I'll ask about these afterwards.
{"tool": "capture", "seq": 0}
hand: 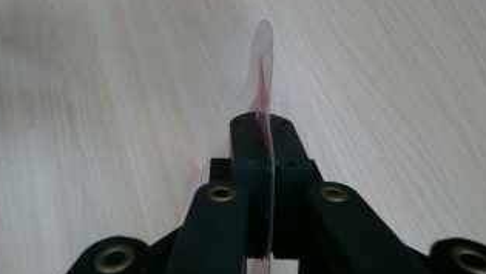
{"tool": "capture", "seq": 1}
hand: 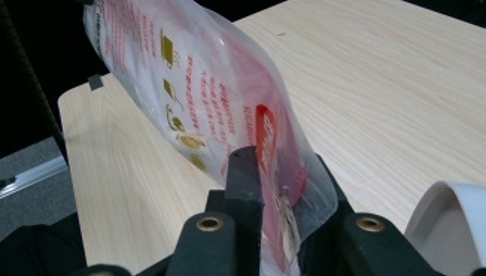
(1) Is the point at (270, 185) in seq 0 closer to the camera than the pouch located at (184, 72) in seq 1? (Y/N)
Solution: Y.
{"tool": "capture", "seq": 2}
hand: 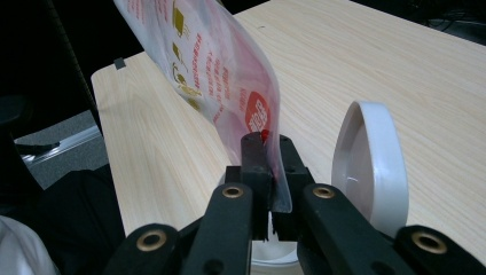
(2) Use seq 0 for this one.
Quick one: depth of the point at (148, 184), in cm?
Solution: 27 centimetres.
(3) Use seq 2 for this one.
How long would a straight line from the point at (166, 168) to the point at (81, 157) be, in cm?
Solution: 110 centimetres.
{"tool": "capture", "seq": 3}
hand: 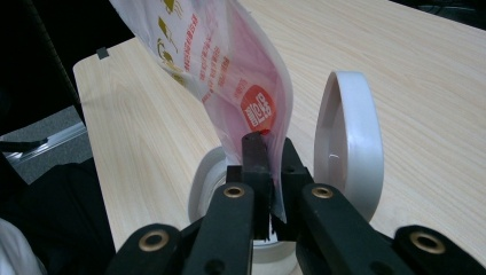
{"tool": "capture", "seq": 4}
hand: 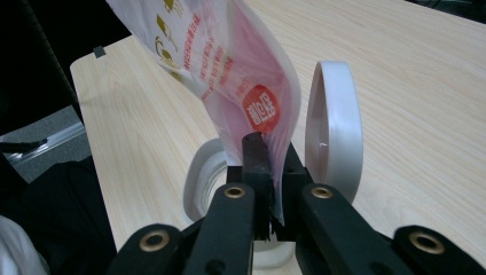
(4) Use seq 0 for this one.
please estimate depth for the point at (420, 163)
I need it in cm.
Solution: 32 centimetres.
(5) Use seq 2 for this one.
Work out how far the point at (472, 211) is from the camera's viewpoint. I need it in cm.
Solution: 24 centimetres.
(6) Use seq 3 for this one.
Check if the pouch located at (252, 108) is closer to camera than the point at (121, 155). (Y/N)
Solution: Y.
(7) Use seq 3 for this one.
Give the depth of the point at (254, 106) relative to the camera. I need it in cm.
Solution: 12 centimetres.
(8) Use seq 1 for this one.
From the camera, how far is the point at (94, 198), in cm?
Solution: 36 centimetres.
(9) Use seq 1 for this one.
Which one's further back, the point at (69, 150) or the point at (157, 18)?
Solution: The point at (69, 150).
